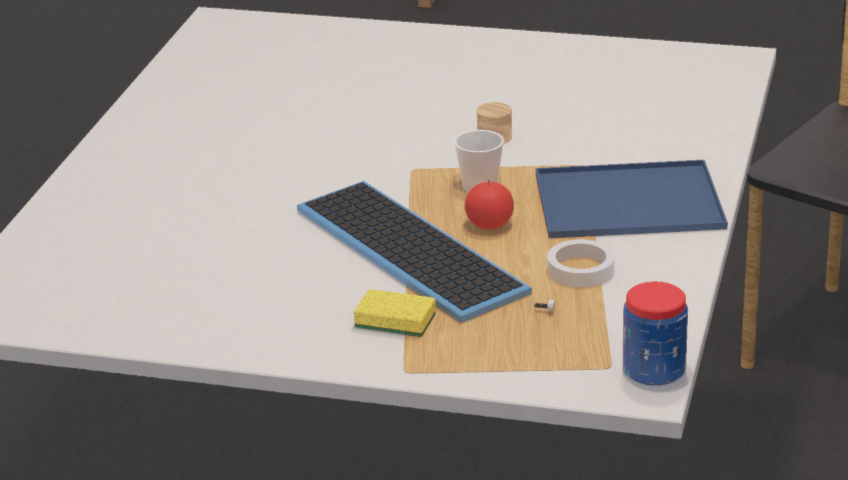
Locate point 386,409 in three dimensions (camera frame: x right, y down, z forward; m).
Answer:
(-0.077, 0.349, 4.232)

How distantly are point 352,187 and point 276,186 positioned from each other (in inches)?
5.33

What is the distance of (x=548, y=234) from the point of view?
3.159 m

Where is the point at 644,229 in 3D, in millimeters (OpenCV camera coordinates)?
(339, -16, 3159)

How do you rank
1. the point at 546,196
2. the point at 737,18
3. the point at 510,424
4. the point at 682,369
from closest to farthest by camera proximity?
1. the point at 682,369
2. the point at 546,196
3. the point at 510,424
4. the point at 737,18

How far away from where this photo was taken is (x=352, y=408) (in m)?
4.239

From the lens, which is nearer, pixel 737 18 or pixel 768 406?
pixel 768 406

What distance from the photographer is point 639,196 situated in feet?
10.699

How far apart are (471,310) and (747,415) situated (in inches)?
54.13

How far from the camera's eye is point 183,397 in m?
4.295

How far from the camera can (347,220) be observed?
3.195m

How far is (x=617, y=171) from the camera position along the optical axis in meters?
3.338

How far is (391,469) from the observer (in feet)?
13.283

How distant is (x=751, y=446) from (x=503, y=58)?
0.956 metres

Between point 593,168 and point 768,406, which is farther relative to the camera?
point 768,406

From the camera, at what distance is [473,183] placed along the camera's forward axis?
328.0 centimetres

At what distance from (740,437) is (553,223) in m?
1.092
